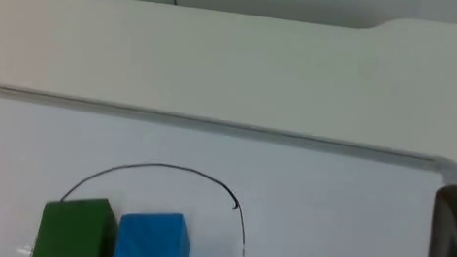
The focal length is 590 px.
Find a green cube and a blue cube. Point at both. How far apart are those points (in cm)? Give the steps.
Green cube: at (78, 240), depth ~ 44.7 cm
Blue cube: at (149, 246), depth ~ 44.0 cm
Gap across the image ~ 5.5 cm
Depth gap = 44.7 - 44.0 = 0.7 cm
Total distance = sqrt(gap across the image**2 + depth gap**2) = sqrt(5.5**2 + 0.7**2) = 5.5 cm
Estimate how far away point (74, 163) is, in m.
0.559
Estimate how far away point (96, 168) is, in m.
0.554
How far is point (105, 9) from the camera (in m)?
0.724
